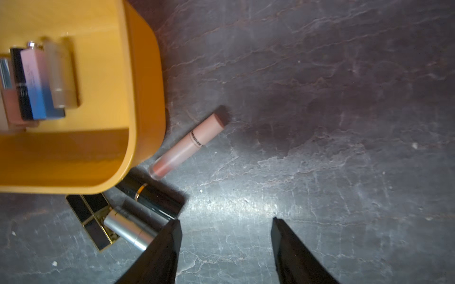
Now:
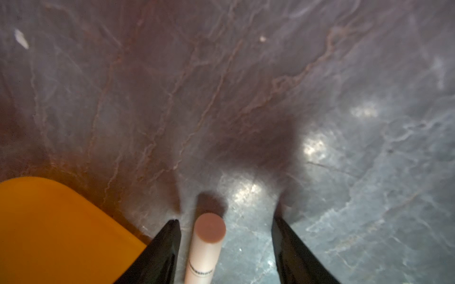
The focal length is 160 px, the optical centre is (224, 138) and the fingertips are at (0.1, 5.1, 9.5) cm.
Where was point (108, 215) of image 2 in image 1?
[162, 80]
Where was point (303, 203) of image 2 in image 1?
[266, 145]
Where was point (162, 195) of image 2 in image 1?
[202, 92]
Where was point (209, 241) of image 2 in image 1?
[218, 122]
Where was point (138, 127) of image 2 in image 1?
[225, 51]
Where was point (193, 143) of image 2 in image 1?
[242, 78]
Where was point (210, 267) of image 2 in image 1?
[203, 139]
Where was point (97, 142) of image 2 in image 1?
[197, 41]
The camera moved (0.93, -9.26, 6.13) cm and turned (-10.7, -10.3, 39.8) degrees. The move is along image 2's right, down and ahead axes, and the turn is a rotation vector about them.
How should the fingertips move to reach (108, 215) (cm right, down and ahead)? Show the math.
Same point in image 1: (162, 80)
Lens distortion: small
Without the rotation = (162, 80) rotated by (10.7, 10.3, -39.8) degrees = (157, 96)
Shift in y = 96 − 215 = -119 px
Pixels from centre = 96 − 138 = -42 px
Depth = (focal length × move down − pixels from centre × move ahead) / shift = (160 × (-9.26) − (-42) × 6.13) / (-119) = (-1481.6 − (-257.46)) / (-119) = -1224.14 / (-119) = 10.3 cm
Right of the camera ≈ -7.5 cm
Down from the camera ≈ 4.6 cm
Offset = (right, down, depth) − fingertips = (-7.5, 4.6, 10.3) − (0.1, 5.1, 9.5) = (-7.6, -0.5, 0.8) cm
Between the fingers? no
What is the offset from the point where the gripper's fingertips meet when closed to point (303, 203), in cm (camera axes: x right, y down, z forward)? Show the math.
Same point in image 1: (266, 145)
Lens distortion: small
Without the rotation = (266, 145) rotated by (10.7, 10.3, -39.8) degrees = (281, 75)
Shift in y = 75 − 203 = -128 px
Pixels from centre = 75 − 138 = -63 px
Depth = (focal length × move down − pixels from centre × move ahead) / shift = (160 × (-9.26) − (-63) × 6.13) / (-128) = (-1481.6 − (-386.19)) / (-128) = -1095.41 / (-128) = 8.6 cm
Right of the camera ≈ 4.2 cm
Down from the camera ≈ 3.2 cm
Offset = (right, down, depth) − fingertips = (4.2, 3.2, 8.6) − (0.1, 5.1, 9.5) = (4.1, -1.9, -0.9) cm
Between the fingers? no
